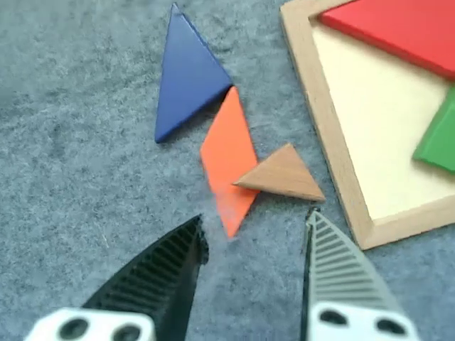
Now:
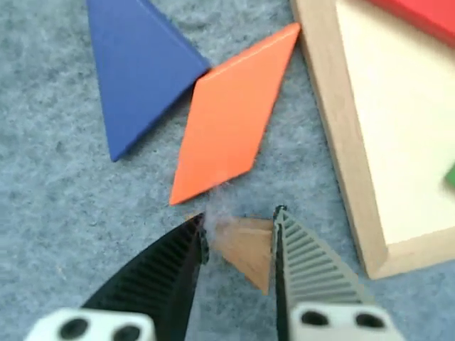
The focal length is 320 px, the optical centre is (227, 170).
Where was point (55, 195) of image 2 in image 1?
[113, 171]
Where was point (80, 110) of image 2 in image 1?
[141, 106]
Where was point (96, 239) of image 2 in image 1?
[136, 211]
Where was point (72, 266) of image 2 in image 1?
[115, 236]
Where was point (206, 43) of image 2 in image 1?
[229, 60]
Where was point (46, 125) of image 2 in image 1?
[116, 117]
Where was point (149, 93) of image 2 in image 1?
[188, 88]
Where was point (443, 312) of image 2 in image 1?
[444, 302]
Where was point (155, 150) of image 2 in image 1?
[188, 136]
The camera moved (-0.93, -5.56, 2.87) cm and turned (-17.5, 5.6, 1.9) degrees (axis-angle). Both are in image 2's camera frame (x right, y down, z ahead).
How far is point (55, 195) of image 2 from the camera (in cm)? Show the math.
In image 1: (113, 171)
Lens distortion: small
Corrected for the turn = (113, 171) rotated by (17.5, -5.6, -1.9) degrees = (68, 73)
Shift in y = 73 - 195 = -122 px
Pixels from centre = 73 - 170 = -97 px
Depth = (focal length · move down - pixels from centre · move ahead) / shift = (320 · (-5.56) - (-97) · 2.87) / (-122) = (-1779.2 - (-278.39)) / (-122) = -1500.81 / (-122) = 12.3 cm
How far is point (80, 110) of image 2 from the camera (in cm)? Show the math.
In image 1: (141, 106)
Lens distortion: small
Corrected for the turn = (141, 106) rotated by (17.5, -5.6, -1.9) degrees = (89, -6)
Shift in y = -6 - 110 = -116 px
Pixels from centre = -6 - 170 = -176 px
Depth = (focal length · move down - pixels from centre · move ahead) / shift = (320 · (-5.56) - (-176) · 2.87) / (-116) = (-1779.2 - (-505.12)) / (-116) = -1274.08 / (-116) = 11.0 cm
